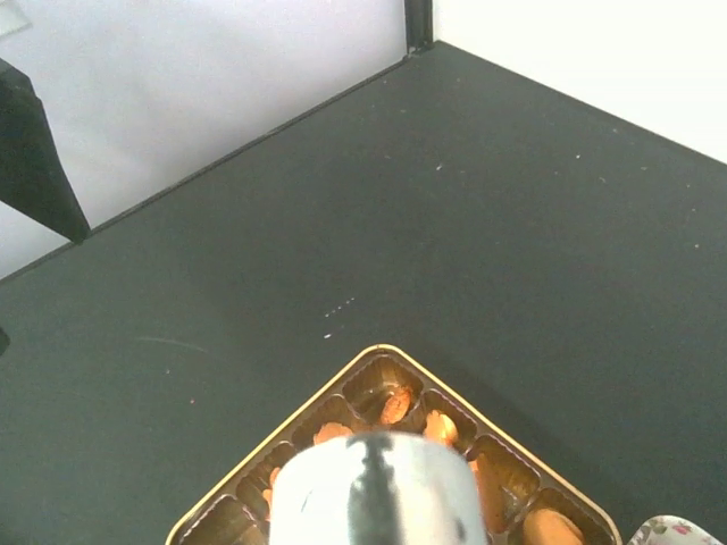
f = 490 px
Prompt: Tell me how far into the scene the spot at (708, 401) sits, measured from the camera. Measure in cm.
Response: 33.1 cm.

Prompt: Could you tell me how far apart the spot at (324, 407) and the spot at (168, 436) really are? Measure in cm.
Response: 13.5 cm.

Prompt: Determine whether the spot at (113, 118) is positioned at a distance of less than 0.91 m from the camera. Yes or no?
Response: Yes.

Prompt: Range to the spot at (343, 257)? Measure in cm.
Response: 45.6 cm.

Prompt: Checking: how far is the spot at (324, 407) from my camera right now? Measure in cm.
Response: 31.3 cm.

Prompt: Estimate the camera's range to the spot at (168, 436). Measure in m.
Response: 0.365 m.

